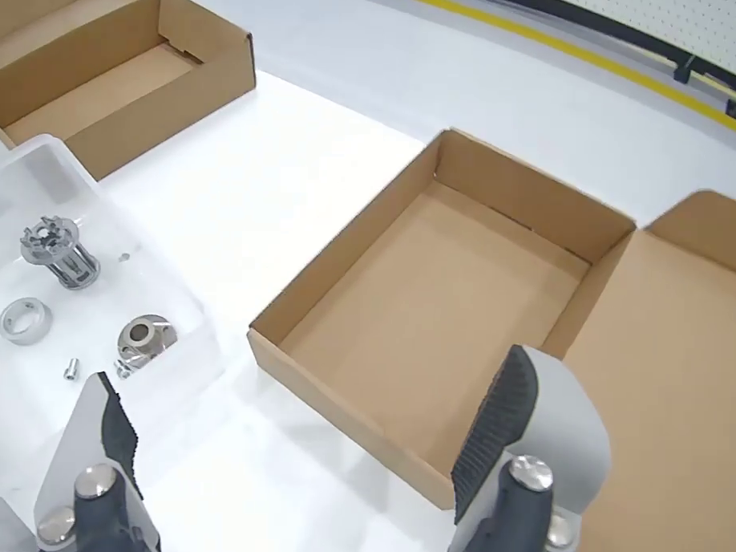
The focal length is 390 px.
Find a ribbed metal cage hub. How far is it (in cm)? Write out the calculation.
Pixel: (56, 250)
Endpoints: (39, 222), (77, 289)
Apparent size = sqrt((77 - 39)**2 + (289 - 222)**2) = 77 px
Physical size ~ 7.3 cm
Distance = focal length * physical size / apparent size = 390 * 7.3 / 77 = 37.0 cm
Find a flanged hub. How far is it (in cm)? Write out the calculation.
Pixel: (143, 334)
Endpoints: (118, 358), (167, 321)
Apparent size = sqrt((167 - 118)**2 + (358 - 321)**2) = 61 px
Physical size ~ 5.5 cm
Distance = focal length * physical size / apparent size = 390 * 5.5 / 61 = 35.2 cm
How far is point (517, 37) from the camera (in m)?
1.483
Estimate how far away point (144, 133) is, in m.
0.470
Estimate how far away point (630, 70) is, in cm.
139.3
